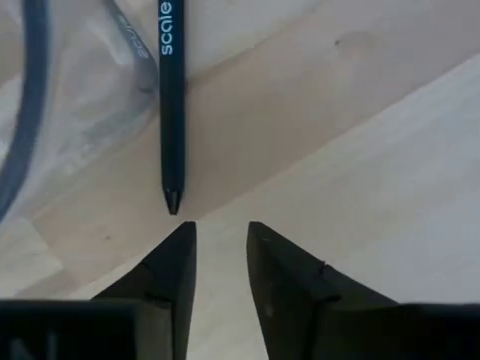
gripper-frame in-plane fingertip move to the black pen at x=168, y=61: left by 2.0 cm, up by 5.7 cm
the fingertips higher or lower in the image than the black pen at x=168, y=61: lower
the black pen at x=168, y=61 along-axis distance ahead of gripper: 3.6 cm
